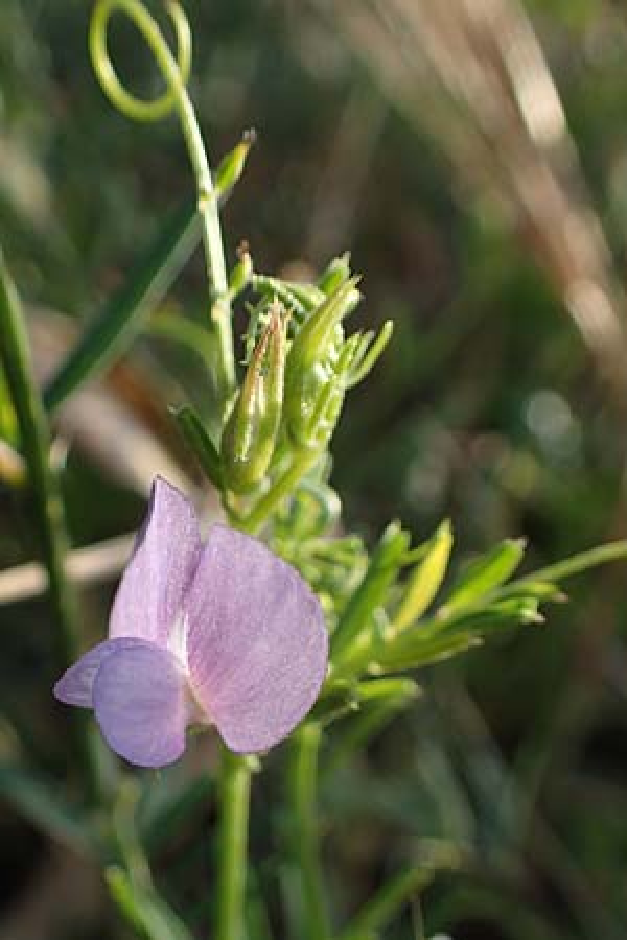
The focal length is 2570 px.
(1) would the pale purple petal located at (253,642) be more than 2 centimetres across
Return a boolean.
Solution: false
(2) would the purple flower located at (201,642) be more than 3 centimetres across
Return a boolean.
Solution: false
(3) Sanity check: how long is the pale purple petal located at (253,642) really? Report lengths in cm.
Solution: 1.3 centimetres
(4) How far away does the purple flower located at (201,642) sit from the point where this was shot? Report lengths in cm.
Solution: 15.8 centimetres
